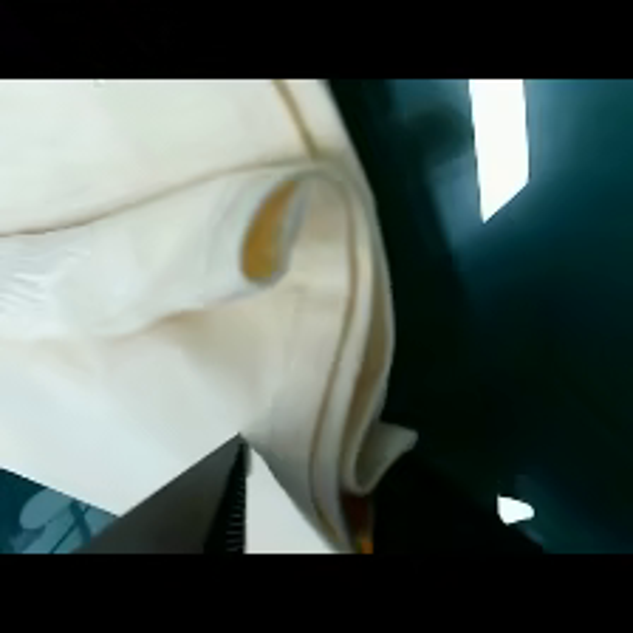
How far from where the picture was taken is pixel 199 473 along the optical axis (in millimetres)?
138

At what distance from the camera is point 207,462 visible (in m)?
0.146

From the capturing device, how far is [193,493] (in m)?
0.128

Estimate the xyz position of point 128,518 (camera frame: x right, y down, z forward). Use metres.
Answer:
(-0.026, 0.030, 0.117)

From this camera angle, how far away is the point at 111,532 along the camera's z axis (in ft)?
0.368

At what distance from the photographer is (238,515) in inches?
5.95

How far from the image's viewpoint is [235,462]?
147mm

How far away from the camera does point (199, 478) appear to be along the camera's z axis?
13.5 cm

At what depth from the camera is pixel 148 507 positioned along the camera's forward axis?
0.122 metres

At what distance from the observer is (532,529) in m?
0.165
